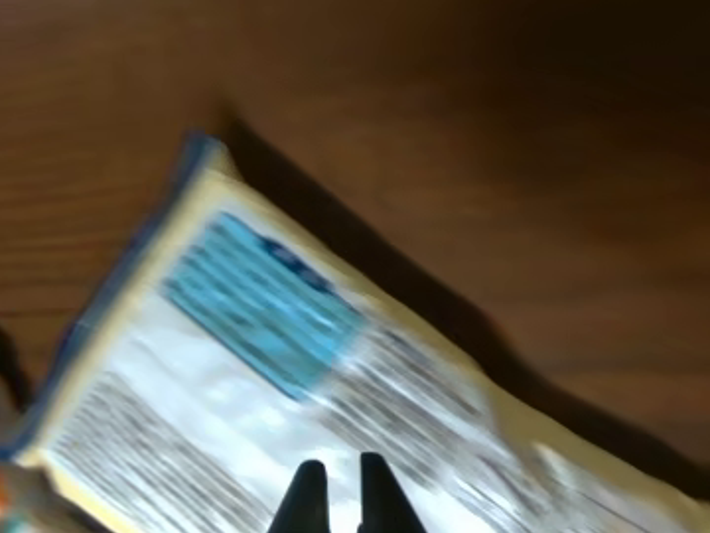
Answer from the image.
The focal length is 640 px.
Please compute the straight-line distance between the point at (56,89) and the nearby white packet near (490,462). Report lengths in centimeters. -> 21.6 centimetres
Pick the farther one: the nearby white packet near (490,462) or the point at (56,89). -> The point at (56,89)
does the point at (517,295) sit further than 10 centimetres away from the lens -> Yes
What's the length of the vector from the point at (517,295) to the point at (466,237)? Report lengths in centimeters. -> 2.6 centimetres
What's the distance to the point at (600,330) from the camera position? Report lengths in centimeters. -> 21.8 centimetres
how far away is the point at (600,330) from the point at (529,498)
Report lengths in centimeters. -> 6.1 centimetres
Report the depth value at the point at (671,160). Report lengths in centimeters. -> 21.7 centimetres
